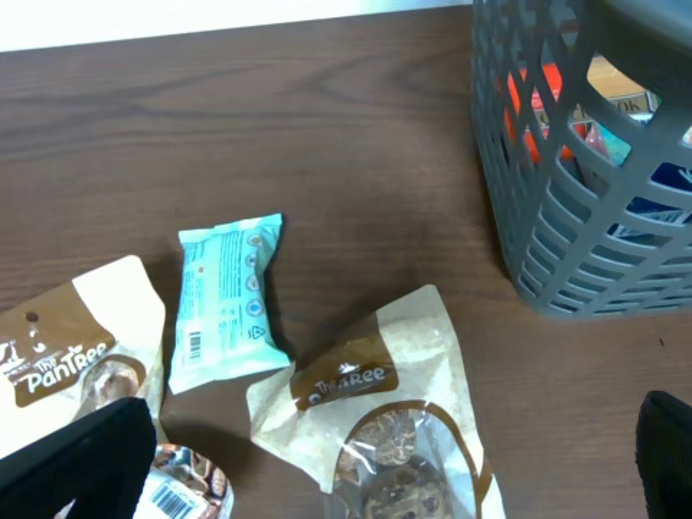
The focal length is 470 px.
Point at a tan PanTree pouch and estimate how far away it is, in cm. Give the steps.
Pixel: (362, 417)
Endpoints: (276, 453), (469, 400)
Apparent size = √((469 − 276)² + (453 − 400)²) = 200 px
Physical size ≈ 12.3 cm
Depth = focal length × physical size ÷ apparent size = 470 × 12.3 ÷ 200 = 28.9 cm
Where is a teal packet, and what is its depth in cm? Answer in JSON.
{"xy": [224, 343], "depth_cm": 32.4}
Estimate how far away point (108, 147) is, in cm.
45.0
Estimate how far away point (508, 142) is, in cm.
26.3
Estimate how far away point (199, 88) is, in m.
0.479
